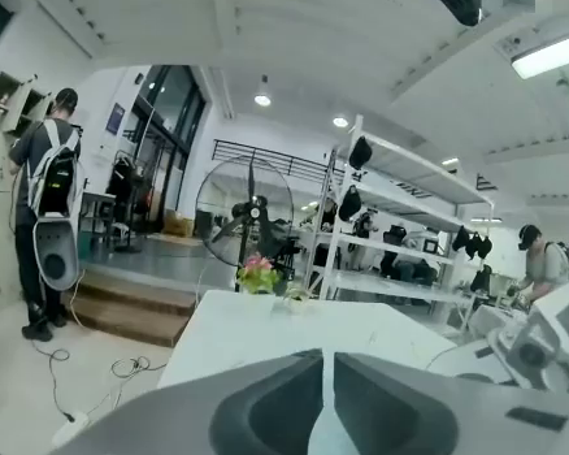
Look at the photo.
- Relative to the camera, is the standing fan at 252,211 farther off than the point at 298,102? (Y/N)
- N
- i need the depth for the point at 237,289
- ~1.50 metres
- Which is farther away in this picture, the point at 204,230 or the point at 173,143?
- The point at 173,143
